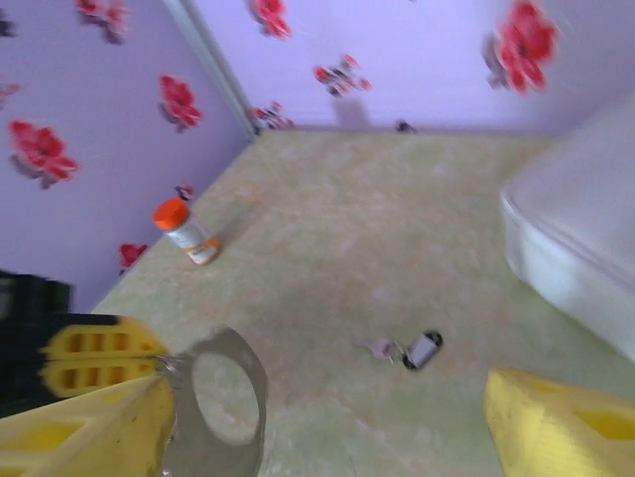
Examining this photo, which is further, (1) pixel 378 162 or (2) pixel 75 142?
(2) pixel 75 142

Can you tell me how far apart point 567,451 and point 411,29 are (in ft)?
1.961

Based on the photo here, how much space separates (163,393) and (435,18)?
0.577 meters

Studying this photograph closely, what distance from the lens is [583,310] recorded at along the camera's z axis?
0.330m

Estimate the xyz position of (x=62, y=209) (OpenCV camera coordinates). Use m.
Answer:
(-0.464, -0.054, 0.688)

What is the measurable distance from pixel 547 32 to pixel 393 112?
0.267m

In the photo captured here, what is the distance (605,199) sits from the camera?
0.318 m

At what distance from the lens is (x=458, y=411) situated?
0.342 metres

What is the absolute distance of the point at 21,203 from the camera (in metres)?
0.641

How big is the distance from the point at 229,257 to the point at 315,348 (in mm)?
243

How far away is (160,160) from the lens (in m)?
0.806

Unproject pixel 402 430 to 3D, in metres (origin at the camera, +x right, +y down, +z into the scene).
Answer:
(0.075, 0.174, 0.350)

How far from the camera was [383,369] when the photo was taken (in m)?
0.396

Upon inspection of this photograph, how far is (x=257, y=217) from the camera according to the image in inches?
26.27

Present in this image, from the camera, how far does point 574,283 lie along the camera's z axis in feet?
1.044

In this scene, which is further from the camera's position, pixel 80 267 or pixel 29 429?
pixel 80 267

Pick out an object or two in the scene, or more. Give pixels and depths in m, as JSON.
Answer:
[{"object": "black-and-silver key", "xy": [422, 350], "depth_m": 0.391}]

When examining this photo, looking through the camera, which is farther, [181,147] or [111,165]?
[181,147]
